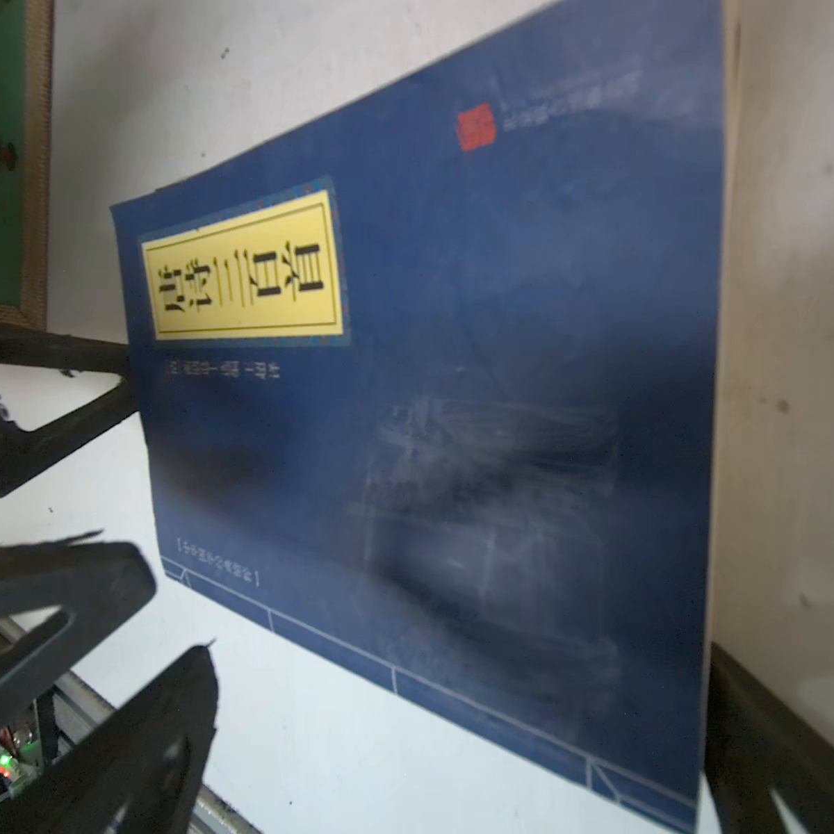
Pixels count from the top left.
State the lateral offset of the book at (449, 433) with respect to the gripper tips.

Right by 0.001 meters.

The book at (449, 433): how far in front of the fingers, along the direction the hand points?

0.026 meters.

